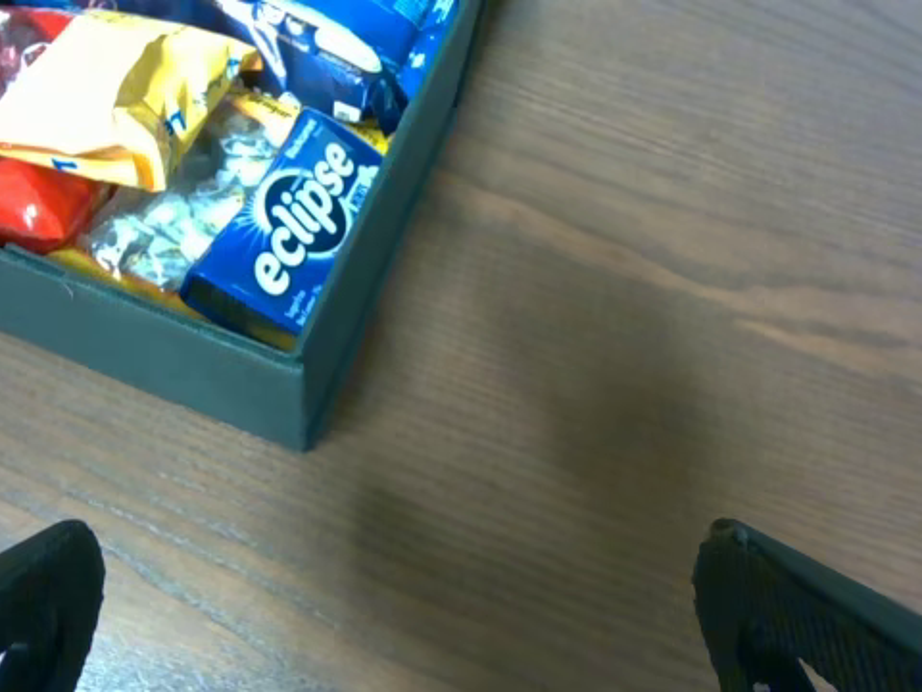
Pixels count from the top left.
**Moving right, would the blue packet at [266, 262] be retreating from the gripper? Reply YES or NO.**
NO.

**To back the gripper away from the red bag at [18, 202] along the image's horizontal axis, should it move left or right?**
Right.

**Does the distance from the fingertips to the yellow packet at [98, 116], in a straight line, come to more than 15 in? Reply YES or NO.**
NO.

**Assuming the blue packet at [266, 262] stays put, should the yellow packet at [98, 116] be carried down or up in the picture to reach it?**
Down.

